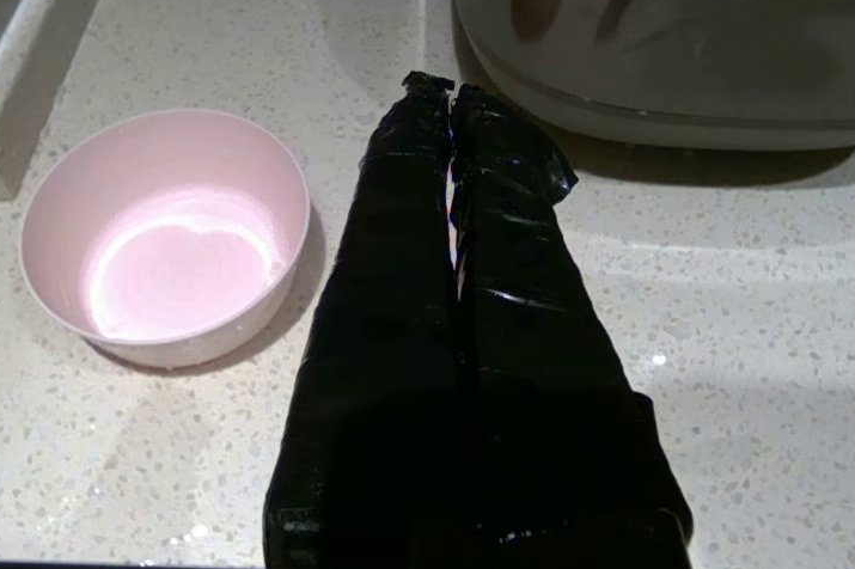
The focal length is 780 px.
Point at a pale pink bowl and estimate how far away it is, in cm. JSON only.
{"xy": [168, 210], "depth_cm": 37.0}
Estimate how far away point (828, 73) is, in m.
0.32
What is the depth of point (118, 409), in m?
0.32
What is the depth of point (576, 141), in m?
0.40
